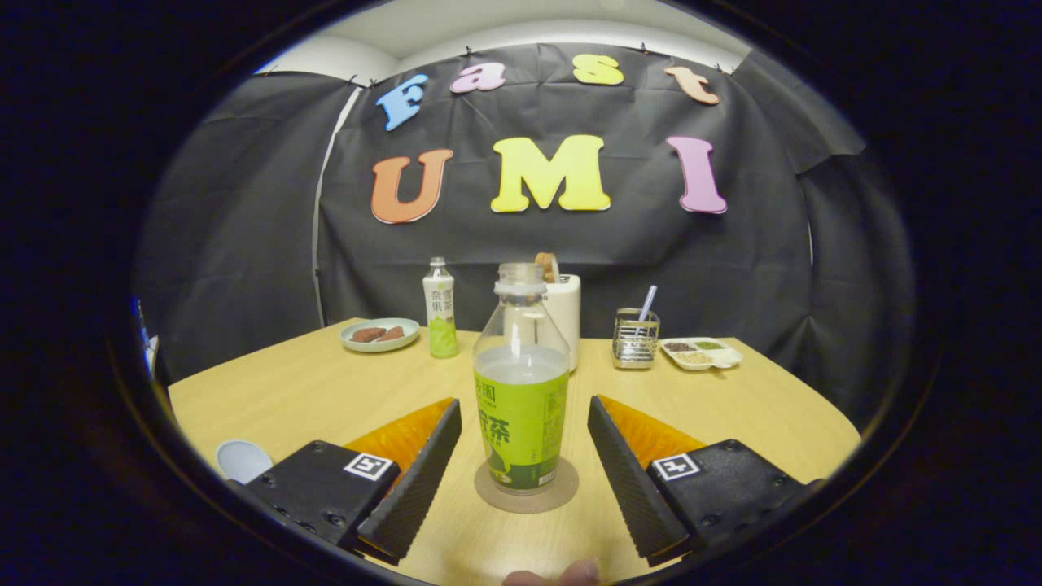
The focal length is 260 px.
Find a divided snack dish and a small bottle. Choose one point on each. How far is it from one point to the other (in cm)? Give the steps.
Divided snack dish: pixel (711, 352), depth ≈ 43.6 cm
Small bottle: pixel (518, 347), depth ≈ 15.6 cm
Difference across the image ≈ 39.8 cm
Depth difference = 43.6 - 15.6 = 28.0 cm
Total distance = √(difference across the image² + depth difference²) = √(39.8² + 28.0²) = 48.7 cm
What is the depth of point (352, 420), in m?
0.26
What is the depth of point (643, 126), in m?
0.56
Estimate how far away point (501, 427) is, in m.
0.16
